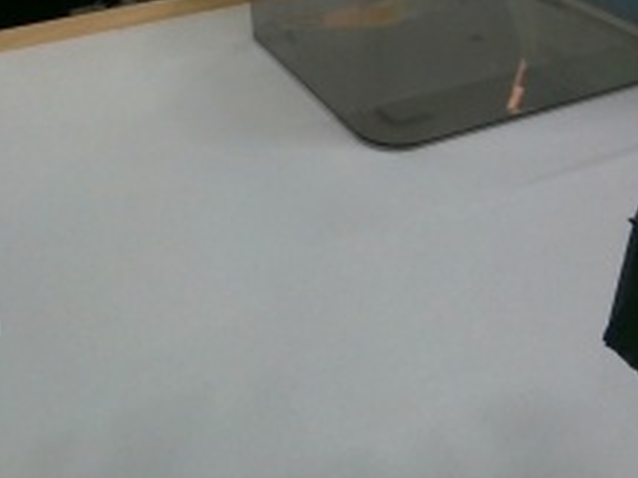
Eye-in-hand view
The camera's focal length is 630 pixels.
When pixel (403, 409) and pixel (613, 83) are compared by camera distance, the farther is pixel (613, 83).
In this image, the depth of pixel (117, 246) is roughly nine inches.
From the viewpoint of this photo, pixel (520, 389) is eight inches away.
